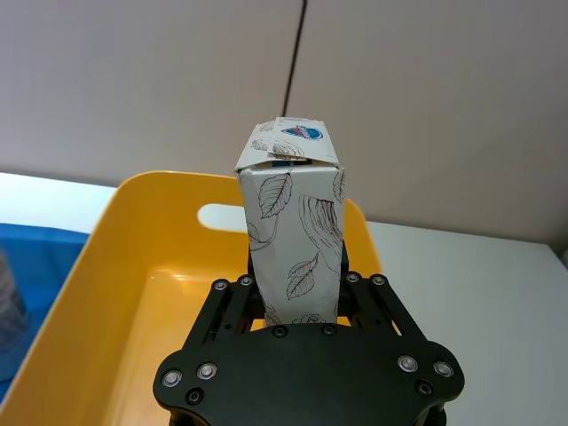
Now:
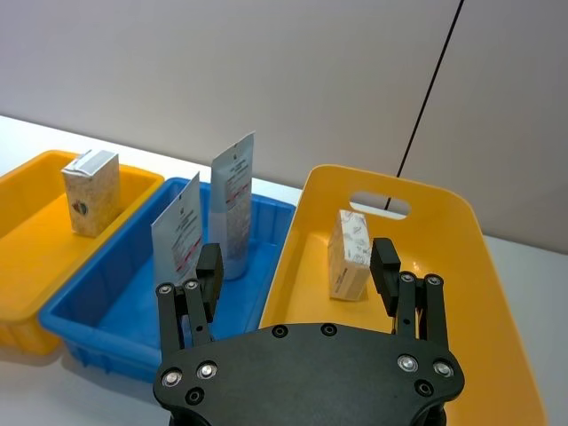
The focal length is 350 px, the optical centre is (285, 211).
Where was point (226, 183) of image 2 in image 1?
out of view
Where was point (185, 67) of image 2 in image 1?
out of view
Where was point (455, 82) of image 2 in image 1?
[330, 33]
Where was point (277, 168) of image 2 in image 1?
[110, 168]
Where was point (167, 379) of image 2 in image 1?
on the gripper
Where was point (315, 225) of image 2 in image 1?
[157, 255]
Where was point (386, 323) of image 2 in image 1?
hidden
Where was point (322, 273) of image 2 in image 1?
[168, 331]
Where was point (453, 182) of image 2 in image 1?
[343, 168]
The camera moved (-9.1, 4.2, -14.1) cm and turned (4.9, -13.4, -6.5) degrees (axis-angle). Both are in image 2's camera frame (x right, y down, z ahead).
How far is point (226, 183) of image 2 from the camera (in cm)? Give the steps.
Same point in image 1: out of view, so can't triangulate
Depth ≈ 32.3 cm
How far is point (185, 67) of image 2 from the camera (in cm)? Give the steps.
Same point in image 1: out of view, so can't triangulate
Depth ≈ 52.9 cm
